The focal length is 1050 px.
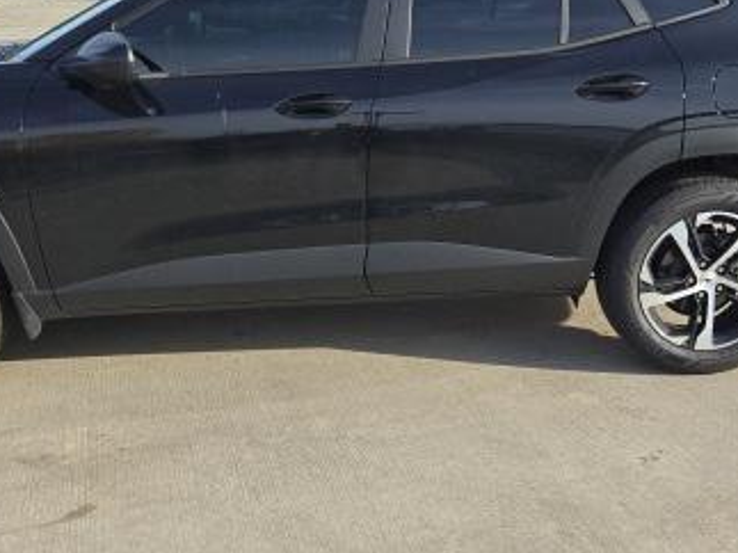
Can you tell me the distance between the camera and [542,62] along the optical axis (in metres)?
3.90

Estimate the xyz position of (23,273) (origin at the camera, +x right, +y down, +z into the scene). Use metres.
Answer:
(-1.25, -0.01, 3.88)

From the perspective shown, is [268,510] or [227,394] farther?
[227,394]

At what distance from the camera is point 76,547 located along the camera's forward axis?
308 cm

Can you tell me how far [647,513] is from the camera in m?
3.16

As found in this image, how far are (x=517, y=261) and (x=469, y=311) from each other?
2.91ft

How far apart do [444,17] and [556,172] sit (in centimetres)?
72

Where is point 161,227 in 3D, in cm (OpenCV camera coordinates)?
(-75, -18, 384)

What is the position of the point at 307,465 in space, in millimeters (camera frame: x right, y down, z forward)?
(-202, 622, 3503)

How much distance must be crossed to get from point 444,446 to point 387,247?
2.60ft

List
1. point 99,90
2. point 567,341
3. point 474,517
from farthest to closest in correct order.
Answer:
point 567,341 → point 99,90 → point 474,517

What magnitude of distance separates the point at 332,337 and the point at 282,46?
134cm

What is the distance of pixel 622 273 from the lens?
13.3ft

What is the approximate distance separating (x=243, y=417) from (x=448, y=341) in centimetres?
107

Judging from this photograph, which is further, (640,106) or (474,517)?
(640,106)

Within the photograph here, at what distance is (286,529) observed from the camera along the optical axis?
123 inches

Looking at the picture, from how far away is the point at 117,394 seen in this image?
4.06 metres

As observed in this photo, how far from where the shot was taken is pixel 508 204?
3.95 m

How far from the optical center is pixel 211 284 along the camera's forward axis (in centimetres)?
391

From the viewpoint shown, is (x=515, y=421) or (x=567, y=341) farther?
(x=567, y=341)

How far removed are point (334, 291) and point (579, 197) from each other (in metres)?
1.00

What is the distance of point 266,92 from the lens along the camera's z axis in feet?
12.4

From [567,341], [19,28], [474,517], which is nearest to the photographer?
[474,517]
